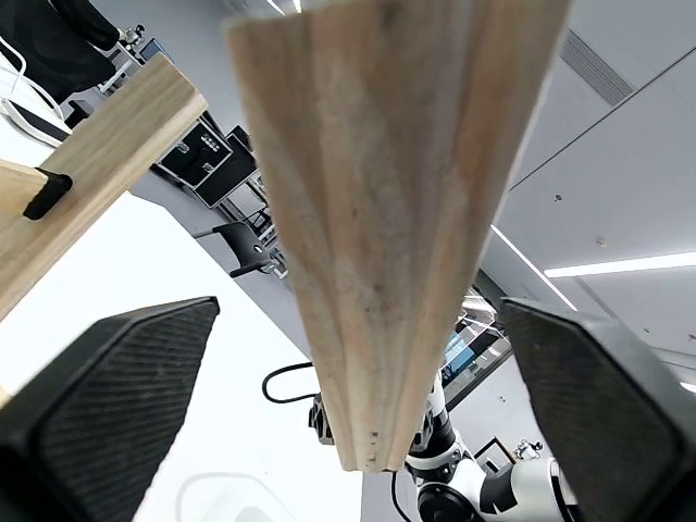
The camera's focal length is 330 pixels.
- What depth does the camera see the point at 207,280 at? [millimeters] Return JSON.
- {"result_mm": 654}
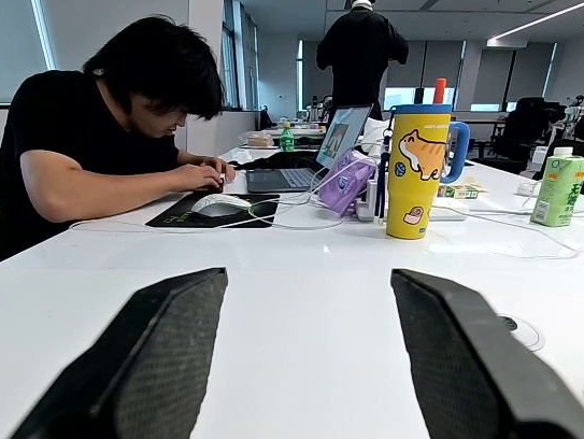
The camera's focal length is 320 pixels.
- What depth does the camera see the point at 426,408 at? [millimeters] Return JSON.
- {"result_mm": 72}
